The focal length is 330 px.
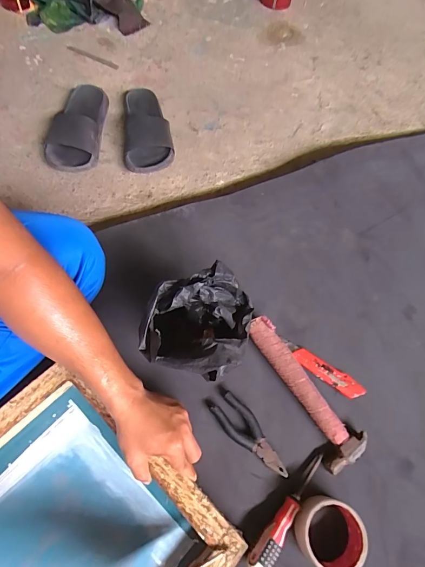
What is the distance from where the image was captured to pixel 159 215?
0.67 metres

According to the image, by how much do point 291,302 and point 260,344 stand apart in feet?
0.38

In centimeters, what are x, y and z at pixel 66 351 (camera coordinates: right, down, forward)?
(-18.5, 8.6, 41.7)

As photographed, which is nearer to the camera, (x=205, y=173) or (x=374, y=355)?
(x=374, y=355)

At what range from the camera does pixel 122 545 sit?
454 millimetres

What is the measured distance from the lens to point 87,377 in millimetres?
429

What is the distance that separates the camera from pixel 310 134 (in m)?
0.86

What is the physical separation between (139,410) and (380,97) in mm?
1015

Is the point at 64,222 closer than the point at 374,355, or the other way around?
the point at 64,222

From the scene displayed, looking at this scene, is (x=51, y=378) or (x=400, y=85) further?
(x=400, y=85)

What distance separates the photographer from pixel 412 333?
1.986ft

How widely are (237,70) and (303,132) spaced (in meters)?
0.29

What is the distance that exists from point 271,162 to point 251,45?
0.42 meters

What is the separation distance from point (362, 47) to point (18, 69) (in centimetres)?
94.3

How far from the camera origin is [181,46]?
918 mm

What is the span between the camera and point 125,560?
1.463 ft

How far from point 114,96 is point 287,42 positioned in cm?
57.9

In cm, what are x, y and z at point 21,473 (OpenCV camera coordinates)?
(-27.3, 27.3, 47.4)

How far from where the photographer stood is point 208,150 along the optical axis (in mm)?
812

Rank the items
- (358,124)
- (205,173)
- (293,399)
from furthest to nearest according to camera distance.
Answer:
(358,124) → (205,173) → (293,399)

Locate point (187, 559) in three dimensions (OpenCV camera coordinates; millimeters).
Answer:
(-34, 380, 455)

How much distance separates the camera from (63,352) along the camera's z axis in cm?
41.7

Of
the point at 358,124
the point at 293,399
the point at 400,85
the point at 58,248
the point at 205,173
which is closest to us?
the point at 58,248
